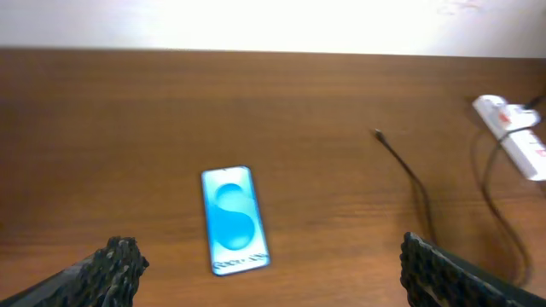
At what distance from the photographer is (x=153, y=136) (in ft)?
1.528

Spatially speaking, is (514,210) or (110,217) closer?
(110,217)

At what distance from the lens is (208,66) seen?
0.583m

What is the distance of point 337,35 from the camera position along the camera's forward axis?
63.5cm

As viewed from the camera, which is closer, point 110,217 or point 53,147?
point 110,217

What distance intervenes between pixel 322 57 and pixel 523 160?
1.494 ft

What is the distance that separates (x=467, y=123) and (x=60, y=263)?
2.479ft

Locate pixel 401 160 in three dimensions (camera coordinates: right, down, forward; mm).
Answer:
(235, 12, 509)

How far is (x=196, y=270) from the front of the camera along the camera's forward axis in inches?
14.11

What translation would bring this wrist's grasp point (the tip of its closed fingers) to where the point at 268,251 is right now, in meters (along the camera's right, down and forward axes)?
(-0.006, 0.101, 0.289)

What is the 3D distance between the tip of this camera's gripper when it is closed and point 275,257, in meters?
0.306

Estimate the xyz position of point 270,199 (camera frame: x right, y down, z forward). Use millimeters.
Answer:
(-4, 70, 430)

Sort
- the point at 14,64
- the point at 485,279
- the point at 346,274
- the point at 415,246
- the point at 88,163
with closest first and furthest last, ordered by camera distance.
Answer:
the point at 485,279, the point at 415,246, the point at 346,274, the point at 88,163, the point at 14,64

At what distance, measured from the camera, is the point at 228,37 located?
1.969 ft

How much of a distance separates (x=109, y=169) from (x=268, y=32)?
0.416 m

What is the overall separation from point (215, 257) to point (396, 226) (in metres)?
0.278

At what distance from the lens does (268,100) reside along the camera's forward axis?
550 mm

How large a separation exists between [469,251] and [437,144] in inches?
8.19

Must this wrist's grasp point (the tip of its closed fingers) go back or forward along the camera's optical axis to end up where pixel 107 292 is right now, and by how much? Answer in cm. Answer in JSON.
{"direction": "back", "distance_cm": 1.7}

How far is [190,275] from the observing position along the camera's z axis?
35.4cm

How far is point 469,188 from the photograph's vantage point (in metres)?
0.494

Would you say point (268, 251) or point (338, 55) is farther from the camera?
point (338, 55)

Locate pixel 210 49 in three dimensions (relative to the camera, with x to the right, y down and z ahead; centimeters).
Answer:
(-14.1, -23.2, 61.5)

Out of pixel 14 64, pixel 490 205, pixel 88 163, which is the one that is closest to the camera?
pixel 88 163

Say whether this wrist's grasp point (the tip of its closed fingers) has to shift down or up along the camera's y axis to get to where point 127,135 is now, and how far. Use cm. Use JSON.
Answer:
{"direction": "up", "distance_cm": 6.5}

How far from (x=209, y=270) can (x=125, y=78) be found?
0.402 metres

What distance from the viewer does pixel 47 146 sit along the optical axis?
1.412 feet
